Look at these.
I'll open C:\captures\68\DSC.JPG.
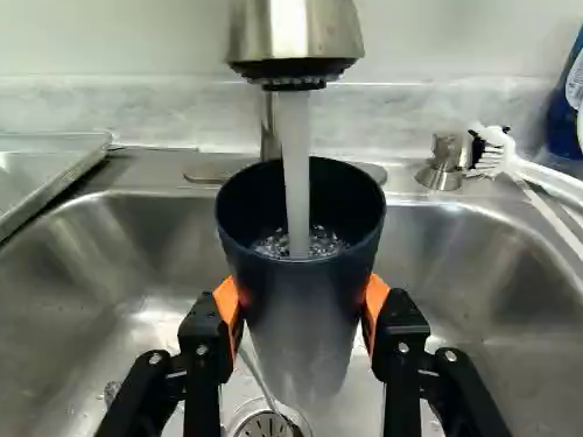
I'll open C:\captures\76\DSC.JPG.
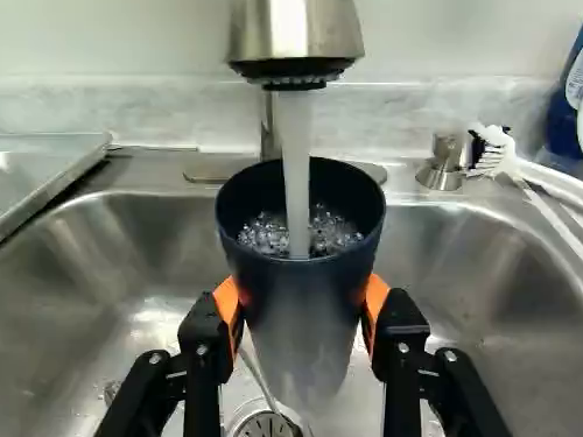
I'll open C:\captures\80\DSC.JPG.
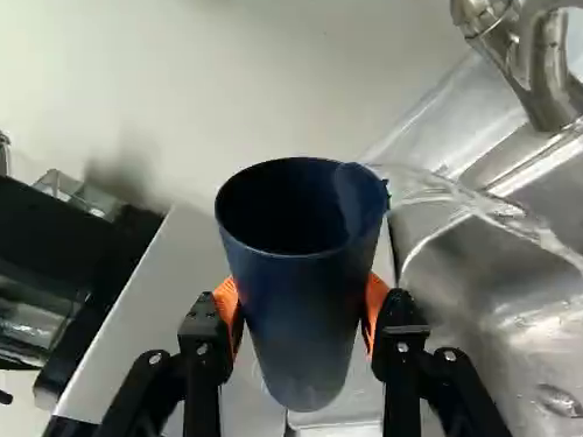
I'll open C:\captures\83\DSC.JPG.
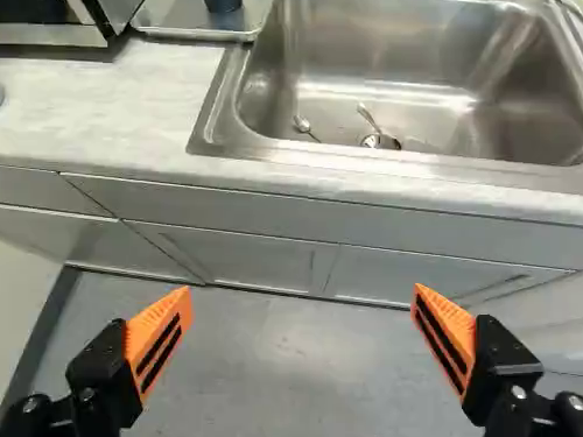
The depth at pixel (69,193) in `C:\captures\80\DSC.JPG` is 482 mm.
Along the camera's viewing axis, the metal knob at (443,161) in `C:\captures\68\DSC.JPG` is 315 mm out.
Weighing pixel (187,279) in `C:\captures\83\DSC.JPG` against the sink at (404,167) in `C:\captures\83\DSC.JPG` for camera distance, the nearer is the sink at (404,167) in `C:\captures\83\DSC.JPG`.
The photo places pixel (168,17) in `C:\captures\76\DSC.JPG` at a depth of 364 mm.
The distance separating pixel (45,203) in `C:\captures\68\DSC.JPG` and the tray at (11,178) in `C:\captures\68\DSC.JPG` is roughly 169 mm.
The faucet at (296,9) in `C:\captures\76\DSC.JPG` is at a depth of 90 mm.
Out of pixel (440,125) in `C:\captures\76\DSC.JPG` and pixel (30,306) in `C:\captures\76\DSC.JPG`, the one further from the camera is pixel (440,125) in `C:\captures\76\DSC.JPG`.
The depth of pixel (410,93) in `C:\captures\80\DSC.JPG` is 411 mm.
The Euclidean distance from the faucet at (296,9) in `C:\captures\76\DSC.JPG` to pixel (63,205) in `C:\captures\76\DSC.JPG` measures 367 mm.
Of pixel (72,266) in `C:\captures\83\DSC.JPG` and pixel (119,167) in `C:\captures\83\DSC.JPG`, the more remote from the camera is pixel (72,266) in `C:\captures\83\DSC.JPG`.
